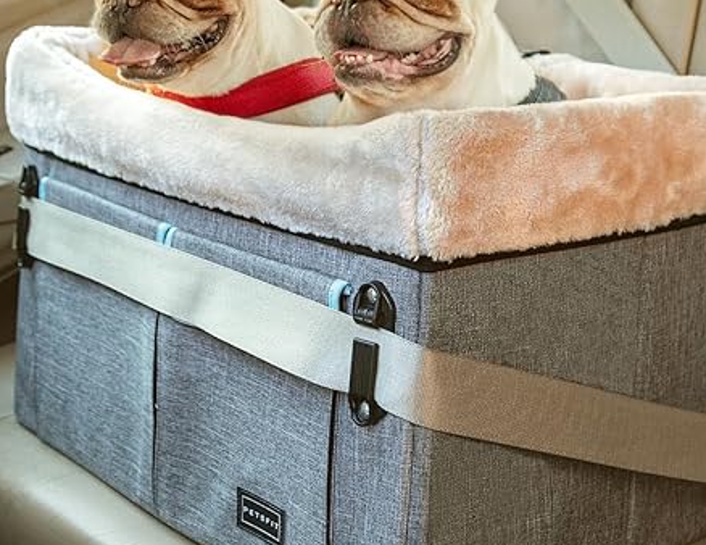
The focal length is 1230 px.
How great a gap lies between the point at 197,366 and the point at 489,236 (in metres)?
0.33

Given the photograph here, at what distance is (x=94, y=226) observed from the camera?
45.9 inches

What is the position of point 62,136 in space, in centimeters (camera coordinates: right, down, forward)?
(-28, -13, 118)

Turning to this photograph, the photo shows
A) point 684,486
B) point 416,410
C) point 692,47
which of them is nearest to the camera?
point 416,410

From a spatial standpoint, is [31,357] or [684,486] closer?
[684,486]

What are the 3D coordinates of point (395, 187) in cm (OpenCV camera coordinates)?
(3, -6, 84)

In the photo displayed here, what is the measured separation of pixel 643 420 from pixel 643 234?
0.15 meters

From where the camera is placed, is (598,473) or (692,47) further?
(692,47)

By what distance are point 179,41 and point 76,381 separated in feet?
1.22

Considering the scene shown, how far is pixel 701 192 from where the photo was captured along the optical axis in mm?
1001

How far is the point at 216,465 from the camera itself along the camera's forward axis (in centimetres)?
105

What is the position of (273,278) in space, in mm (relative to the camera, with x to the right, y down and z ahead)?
(-62, 4, 965)

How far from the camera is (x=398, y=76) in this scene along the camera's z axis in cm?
95

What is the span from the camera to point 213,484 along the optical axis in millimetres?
1060

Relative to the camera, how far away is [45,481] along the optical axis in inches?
48.1

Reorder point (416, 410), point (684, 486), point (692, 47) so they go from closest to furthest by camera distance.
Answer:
point (416, 410)
point (684, 486)
point (692, 47)

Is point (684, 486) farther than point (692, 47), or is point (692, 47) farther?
point (692, 47)

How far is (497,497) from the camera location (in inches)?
36.3

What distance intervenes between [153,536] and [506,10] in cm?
75

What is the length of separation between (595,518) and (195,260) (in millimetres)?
394

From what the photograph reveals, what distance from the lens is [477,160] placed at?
2.71 feet

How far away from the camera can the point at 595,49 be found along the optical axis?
1.39 m

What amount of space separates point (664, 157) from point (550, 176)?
0.14m
